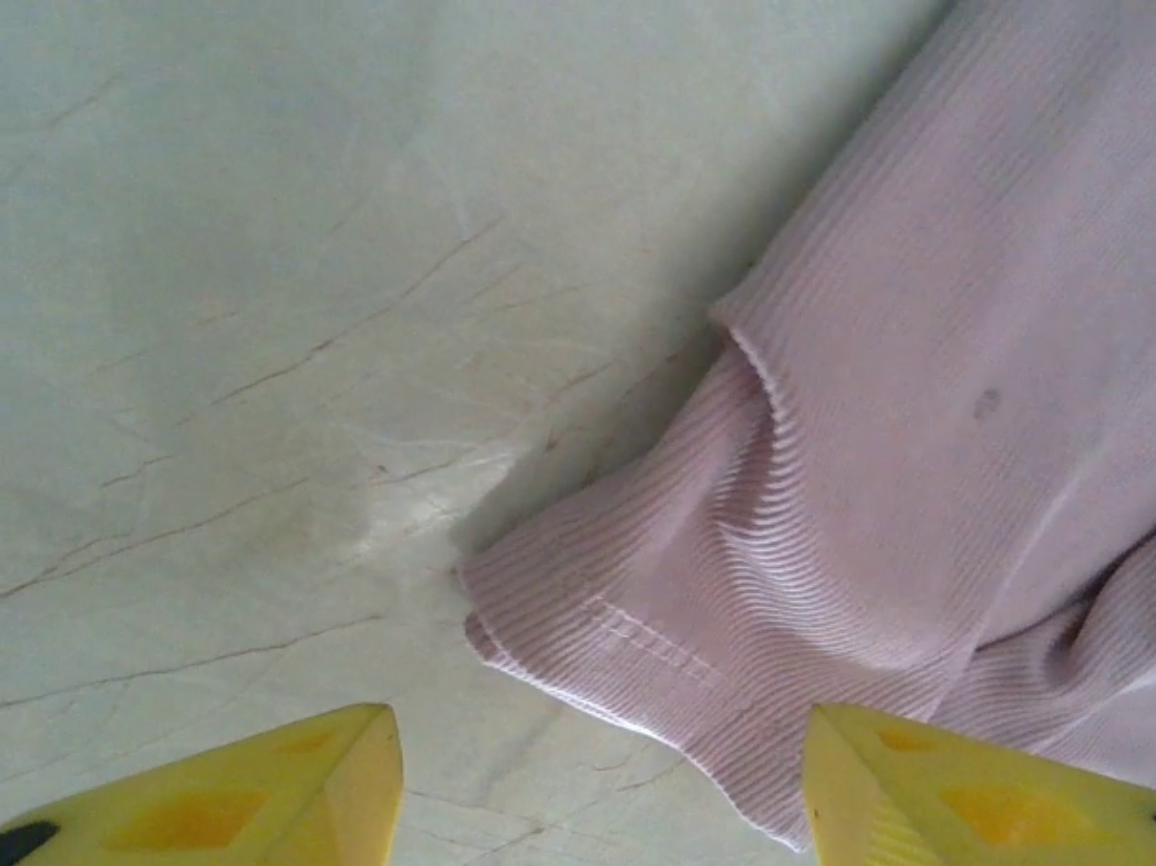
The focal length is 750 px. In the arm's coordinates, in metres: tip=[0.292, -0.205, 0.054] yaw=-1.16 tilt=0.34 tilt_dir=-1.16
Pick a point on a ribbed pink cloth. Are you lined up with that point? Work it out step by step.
Ribbed pink cloth: pixel (926, 504)
Spot straight below the gripper: (545, 623)
Offset right in the picture ~ 0.070 m
Offset up in the picture ~ 0.007 m
Picture right, in the arm's axes = (cos(yaw), sin(yaw)) = (cos(-1.16), sin(-1.16)) = (0.399, -0.917)
Picture up, in the arm's axes = (-sin(yaw), cos(yaw)) = (0.917, 0.399)
Move = offset right * picture right + offset up * picture up = 0.070 * (0.399, -0.917) + 0.007 * (0.917, 0.399) = (0.034, -0.061) m
Goal = tip + move = (0.292, -0.205) + (0.034, -0.061) = (0.326, -0.266) m
Distance to move = sqrt(0.034**2 + (-0.061)**2) = 0.070 m
Lined up (within 0.02 m)? 0.070 >= 0.02, so no
